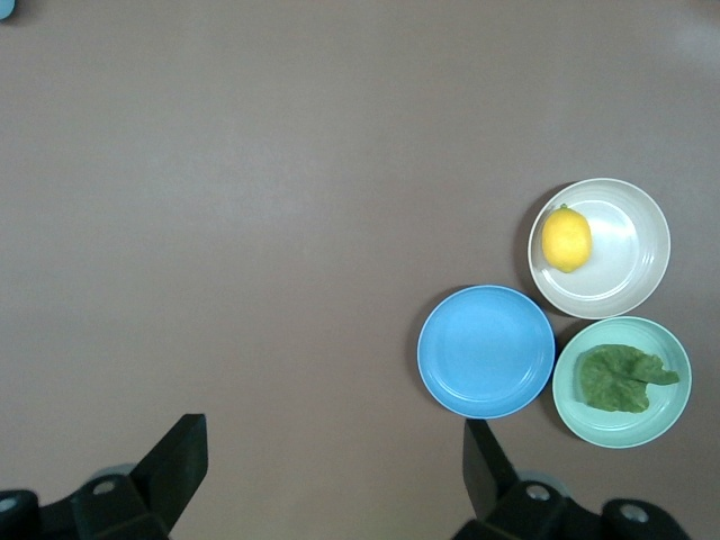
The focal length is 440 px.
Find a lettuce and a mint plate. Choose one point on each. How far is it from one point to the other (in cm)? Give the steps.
Lettuce: at (615, 378), depth ≈ 63.2 cm
Mint plate: at (622, 434), depth ≈ 64.4 cm
Offset in the image plane ≈ 8.9 cm
Depth offset = 64.4 - 63.2 = 1.2 cm
Total distance = √(offset in the image plane² + depth offset²) = √(8.9² + 1.2²) = 9.0 cm
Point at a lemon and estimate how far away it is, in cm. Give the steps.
Pixel: (565, 239)
Edge pixels: (553, 266), (581, 214)
Apparent span = √((581 - 553)² + (266 - 214)²) = 59 px
Physical span ≈ 7.7 cm
Distance = focal length × physical span / apparent span = 440 × 7.7 / 59 = 57.4 cm
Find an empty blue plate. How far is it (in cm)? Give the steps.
Pixel: (486, 351)
Edge pixels: (416, 352), (555, 352)
Apparent span = 555 - 416 = 139 px
Physical span ≈ 19.7 cm
Distance = focal length × physical span / apparent span = 440 × 19.7 / 139 = 62.4 cm
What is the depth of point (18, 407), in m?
0.681
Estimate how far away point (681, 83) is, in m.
0.605
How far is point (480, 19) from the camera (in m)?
0.605
